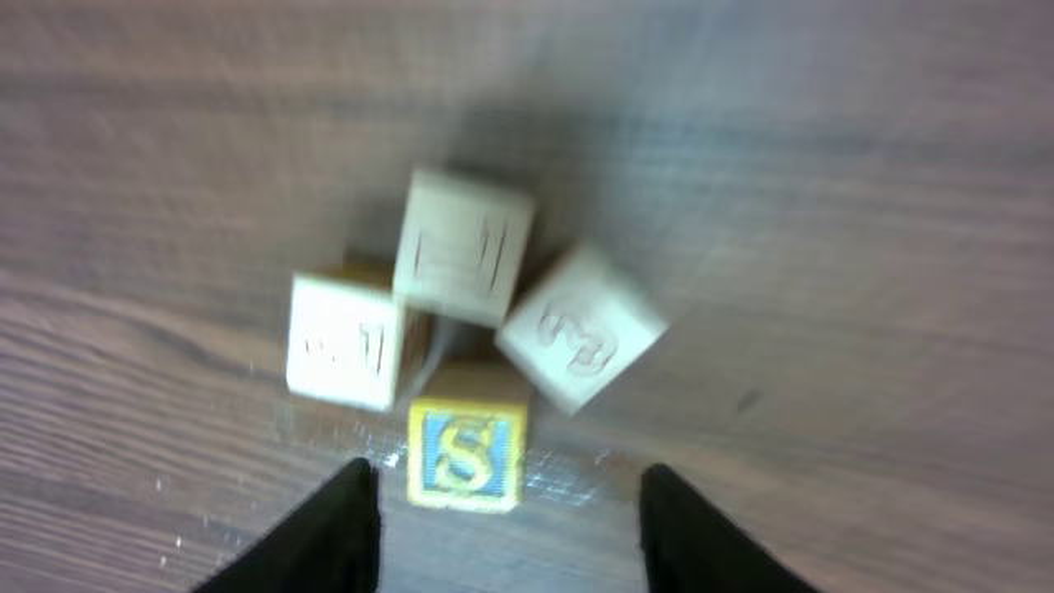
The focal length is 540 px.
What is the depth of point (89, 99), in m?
0.16
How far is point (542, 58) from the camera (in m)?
0.15
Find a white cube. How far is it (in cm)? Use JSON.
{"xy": [583, 323], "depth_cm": 13.0}
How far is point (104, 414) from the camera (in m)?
0.18
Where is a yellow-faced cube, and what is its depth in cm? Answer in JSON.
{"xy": [470, 409], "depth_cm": 13.7}
